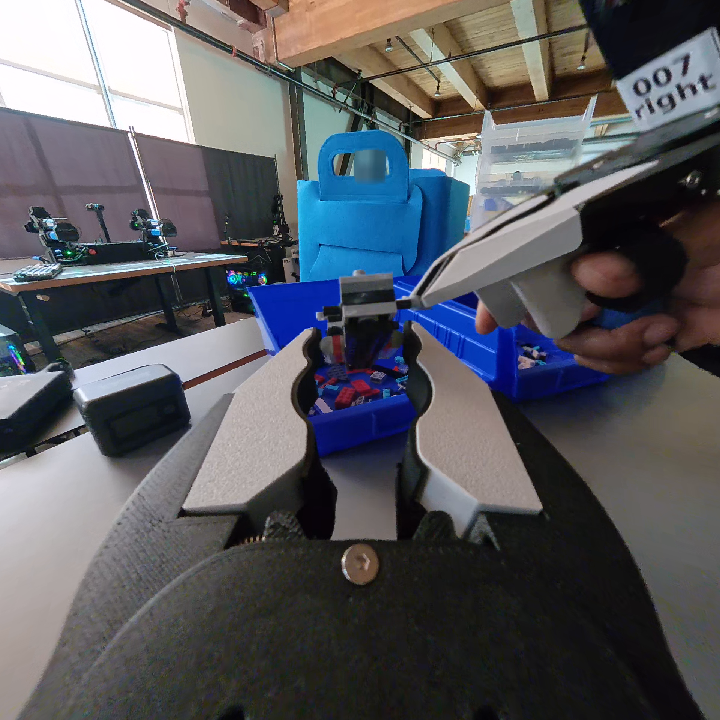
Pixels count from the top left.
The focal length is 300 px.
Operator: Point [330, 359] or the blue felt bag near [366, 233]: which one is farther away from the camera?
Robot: The blue felt bag near [366, 233].
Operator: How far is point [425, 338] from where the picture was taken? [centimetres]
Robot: Approx. 12.0 centimetres.
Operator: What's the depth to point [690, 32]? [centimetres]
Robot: Approx. 12.6 centimetres.
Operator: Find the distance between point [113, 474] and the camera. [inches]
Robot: Approx. 10.0 inches.
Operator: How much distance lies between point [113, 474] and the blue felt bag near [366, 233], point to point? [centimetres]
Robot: Approx. 50.6 centimetres.
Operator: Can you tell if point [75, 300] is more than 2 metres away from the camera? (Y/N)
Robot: Y.
